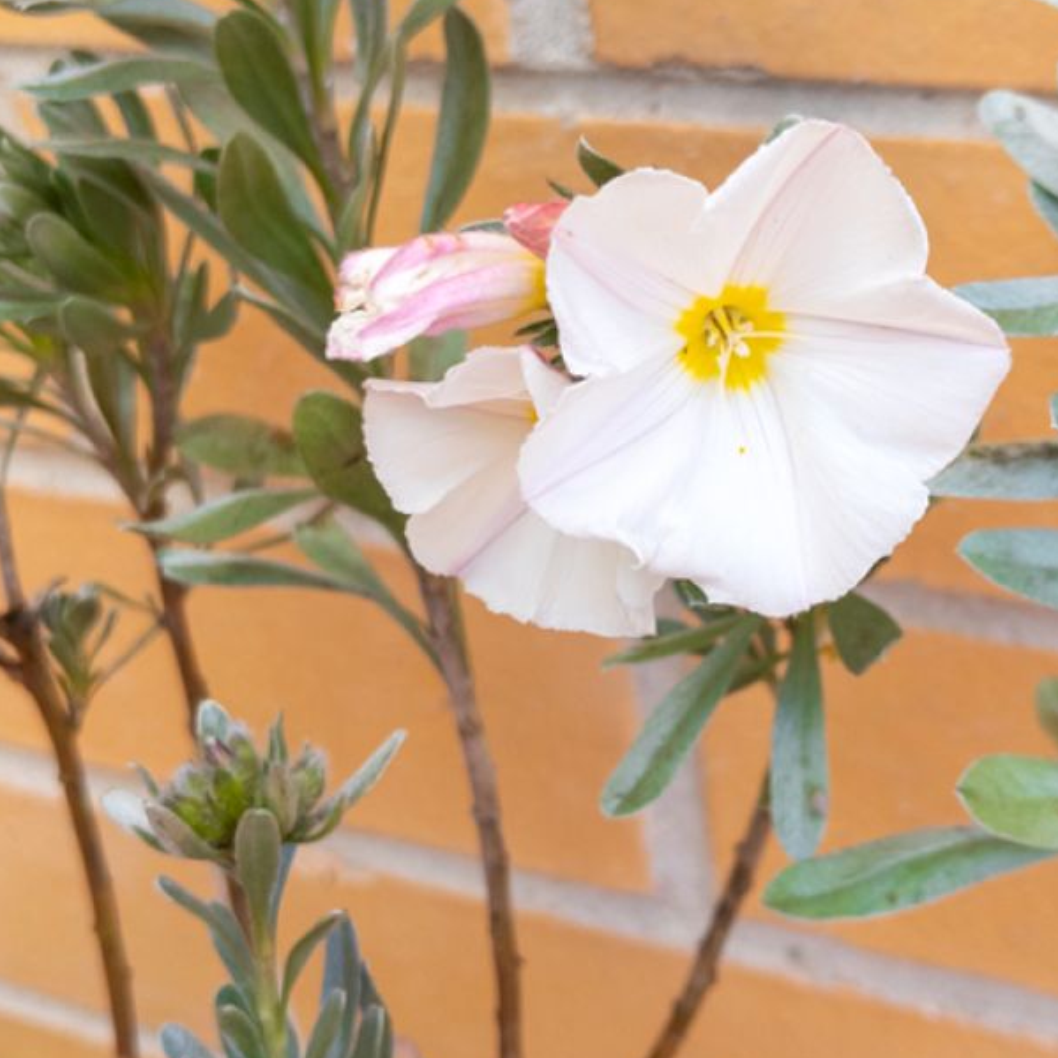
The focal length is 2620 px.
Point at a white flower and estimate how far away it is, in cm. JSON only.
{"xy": [756, 373], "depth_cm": 22.4}
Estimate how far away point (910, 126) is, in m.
0.295
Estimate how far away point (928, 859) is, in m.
0.255
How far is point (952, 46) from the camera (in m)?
0.288
